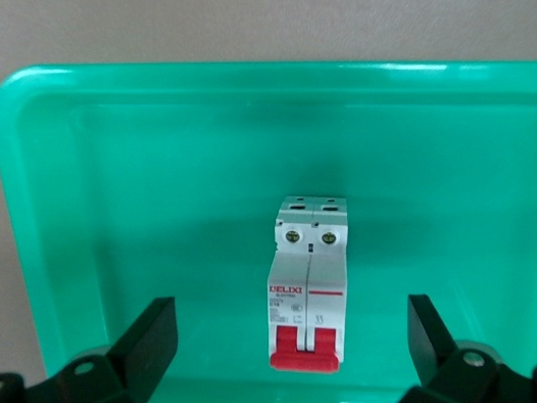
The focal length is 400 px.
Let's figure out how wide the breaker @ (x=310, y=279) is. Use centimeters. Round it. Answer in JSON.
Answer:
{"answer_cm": 3}
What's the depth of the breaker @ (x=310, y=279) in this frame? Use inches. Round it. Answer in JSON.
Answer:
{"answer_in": 7}
